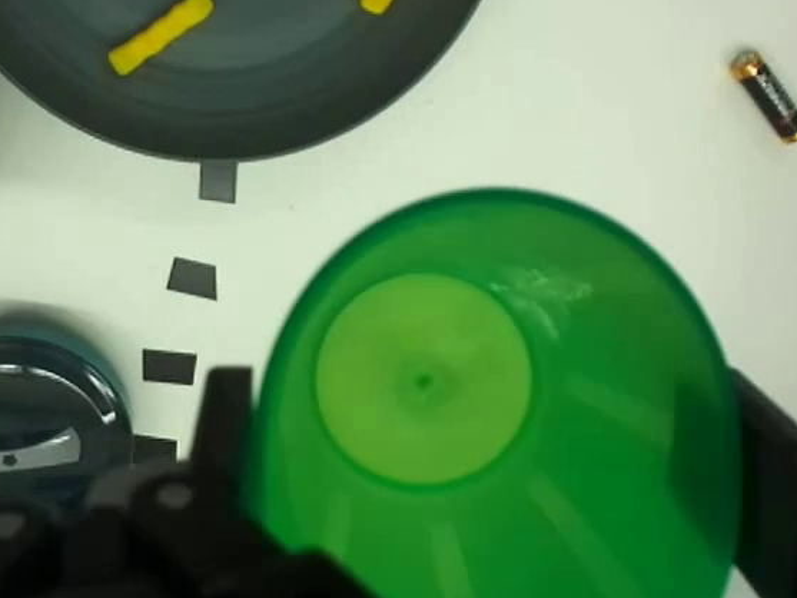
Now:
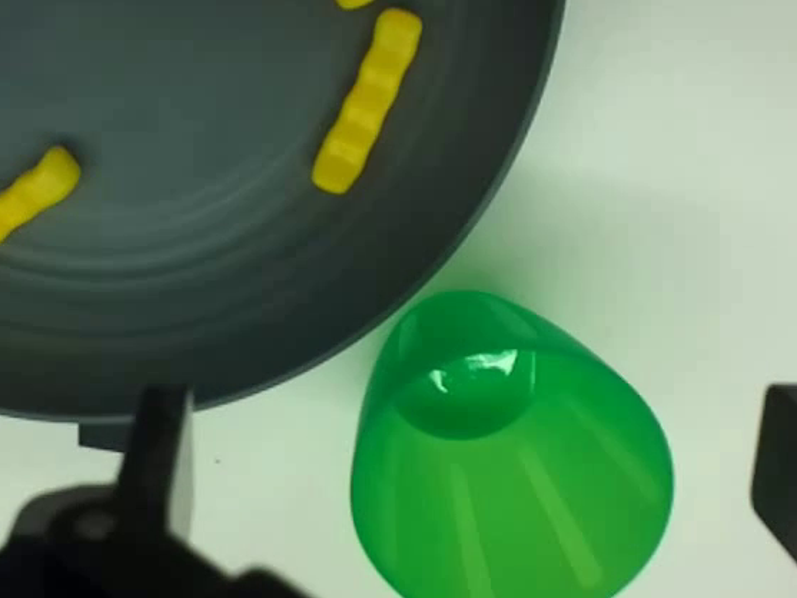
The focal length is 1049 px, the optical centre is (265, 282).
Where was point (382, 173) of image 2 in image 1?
[404, 0]
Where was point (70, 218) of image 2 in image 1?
[200, 36]
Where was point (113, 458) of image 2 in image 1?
[221, 208]
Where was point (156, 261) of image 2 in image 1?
[257, 64]
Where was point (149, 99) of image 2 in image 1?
out of view
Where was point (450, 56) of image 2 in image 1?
out of view
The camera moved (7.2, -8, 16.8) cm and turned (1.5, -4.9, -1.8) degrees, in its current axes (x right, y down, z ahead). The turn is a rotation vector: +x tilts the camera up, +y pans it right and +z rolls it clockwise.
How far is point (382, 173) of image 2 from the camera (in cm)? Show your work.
Match in image 1: (404, 0)
Lens distortion: small
Corrected for the turn = (404, 0) rotated by (-1.5, 4.9, 1.8) degrees = (504, 31)
Shift in y = 31 - 173 = -142 px
Pixels from centre = 31 - 282 = -251 px
Depth = (focal length × move down - pixels from centre × move ahead) / shift = (1049 × (-8) - (-251) × 16.8) / (-142) = (-8392 - (-4216.8)) / (-142) = -4175.2 / (-142) = 29.4 cm
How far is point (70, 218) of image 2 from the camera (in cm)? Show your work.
Match in image 1: (200, 36)
Lens distortion: small
Corrected for the turn = (200, 36) rotated by (-1.5, 4.9, 1.8) degrees = (297, 65)
Shift in x = 297 - 70 = 227 px
Pixels from centre = 297 - 265 = 32 px
Depth = (focal length × move right - pixels from centre × move ahead) / shift = (1049 × 7.2 - 32 × 16.8) / 227 = (7552.8 - 537.6) / 227 = 7015.2 / 227 = 30.9 cm
